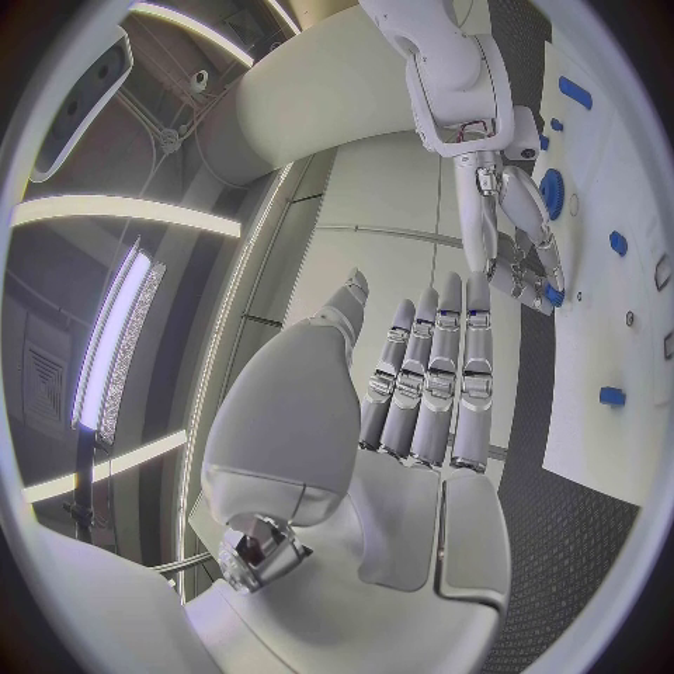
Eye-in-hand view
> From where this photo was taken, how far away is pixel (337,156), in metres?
Around 1.415m.
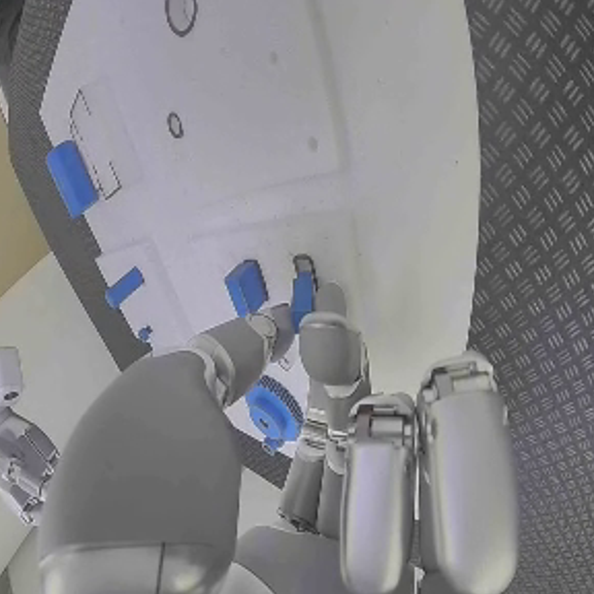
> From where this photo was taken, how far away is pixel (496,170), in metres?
Around 0.087m.
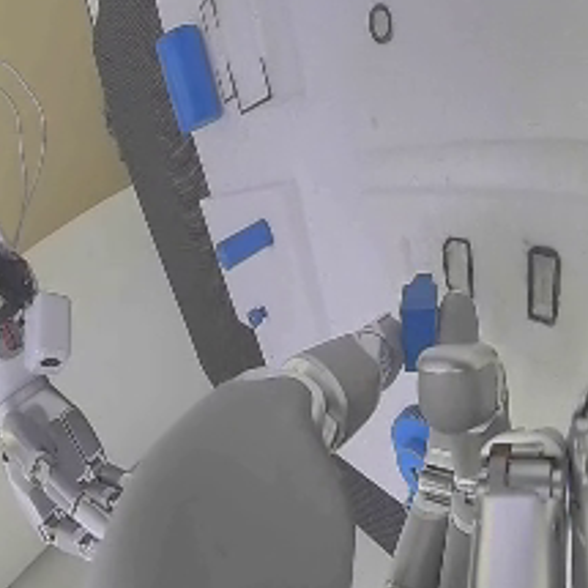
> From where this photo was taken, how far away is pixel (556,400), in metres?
Around 0.118m.
